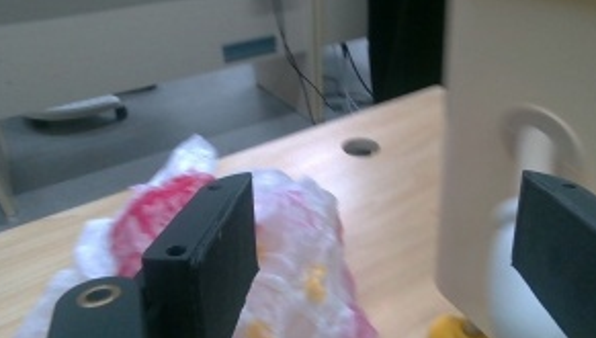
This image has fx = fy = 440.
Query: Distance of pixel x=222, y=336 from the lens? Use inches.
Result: approx. 3.1 inches
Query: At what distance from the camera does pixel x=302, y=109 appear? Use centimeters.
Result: approx. 191.6 centimeters
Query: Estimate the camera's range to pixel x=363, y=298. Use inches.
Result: approx. 14.4 inches
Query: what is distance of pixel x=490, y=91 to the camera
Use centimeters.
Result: approx. 20.3 centimeters
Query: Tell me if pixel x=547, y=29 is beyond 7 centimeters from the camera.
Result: yes
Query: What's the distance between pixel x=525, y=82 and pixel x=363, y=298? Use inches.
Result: approx. 9.3 inches
